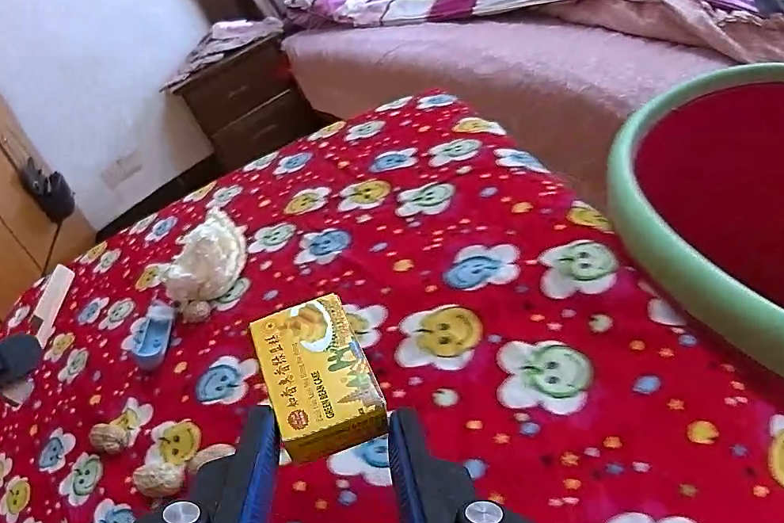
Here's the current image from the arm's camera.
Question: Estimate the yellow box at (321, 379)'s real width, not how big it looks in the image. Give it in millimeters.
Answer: That'd be about 26 mm.

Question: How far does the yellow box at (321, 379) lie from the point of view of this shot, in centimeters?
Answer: Approximately 12.1 cm.

